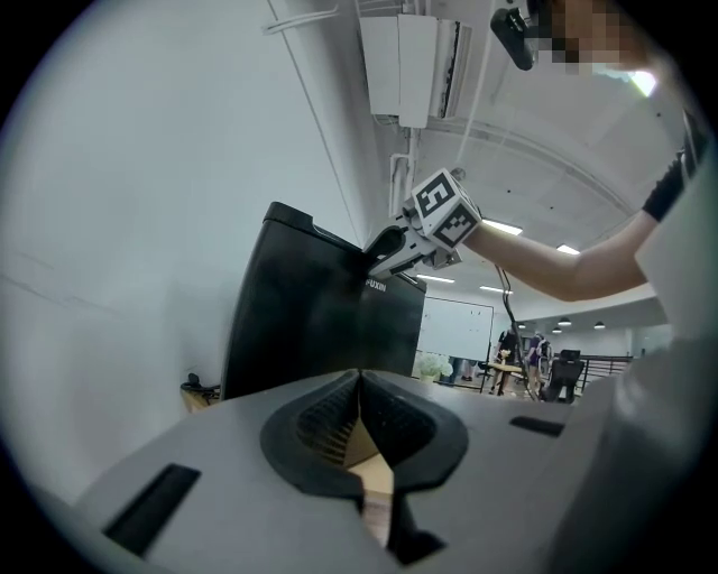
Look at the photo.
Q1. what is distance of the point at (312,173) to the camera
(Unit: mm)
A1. 897 millimeters.

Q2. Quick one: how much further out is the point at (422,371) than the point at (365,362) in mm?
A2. 277 millimeters.

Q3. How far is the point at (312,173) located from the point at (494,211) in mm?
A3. 3678 millimeters.

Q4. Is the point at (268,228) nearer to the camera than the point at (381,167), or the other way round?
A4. The point at (268,228).

